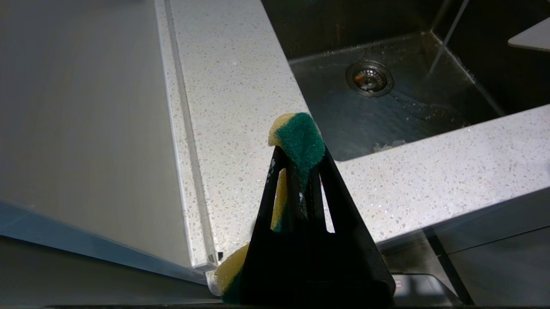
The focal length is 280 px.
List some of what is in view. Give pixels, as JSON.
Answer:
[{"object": "green-yellow sponge", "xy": [298, 141]}]

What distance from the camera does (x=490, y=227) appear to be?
70.0 cm
